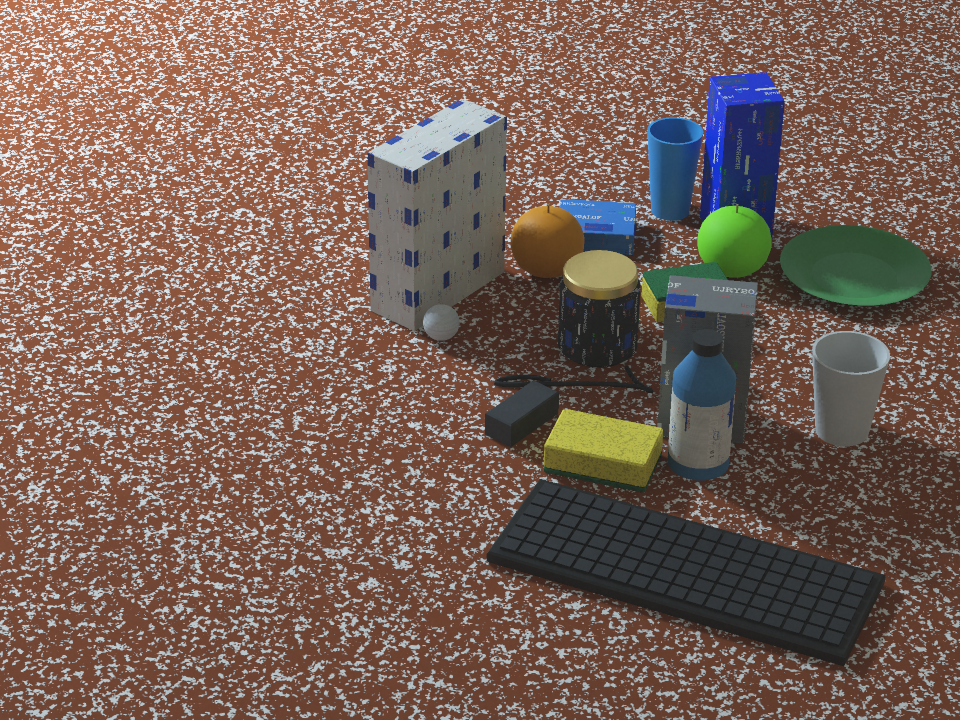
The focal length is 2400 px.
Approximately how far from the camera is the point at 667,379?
244.5cm

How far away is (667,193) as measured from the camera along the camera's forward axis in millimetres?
2817

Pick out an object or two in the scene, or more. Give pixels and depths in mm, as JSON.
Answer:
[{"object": "box", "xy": [742, 145], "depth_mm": 2716}, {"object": "cup", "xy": [847, 385], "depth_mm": 2420}]

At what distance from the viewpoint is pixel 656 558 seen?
2.295 metres

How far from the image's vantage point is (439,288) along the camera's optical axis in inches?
104.32

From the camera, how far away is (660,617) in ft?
7.383

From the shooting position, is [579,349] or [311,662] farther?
[579,349]

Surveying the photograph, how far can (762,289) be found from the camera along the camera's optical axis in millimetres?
2719

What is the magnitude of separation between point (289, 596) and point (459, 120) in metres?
0.618

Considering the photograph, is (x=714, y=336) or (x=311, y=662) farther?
(x=714, y=336)

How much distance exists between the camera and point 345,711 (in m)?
2.141

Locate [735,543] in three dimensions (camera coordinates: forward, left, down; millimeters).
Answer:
(2315, -246, 177)

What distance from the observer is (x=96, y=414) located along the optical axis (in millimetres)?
2510

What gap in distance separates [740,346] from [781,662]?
35.9 cm

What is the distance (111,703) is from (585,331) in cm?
69.2

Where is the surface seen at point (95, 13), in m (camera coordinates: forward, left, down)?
(3.278, 0.525, -0.473)

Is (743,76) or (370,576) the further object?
(743,76)

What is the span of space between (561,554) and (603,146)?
827 millimetres
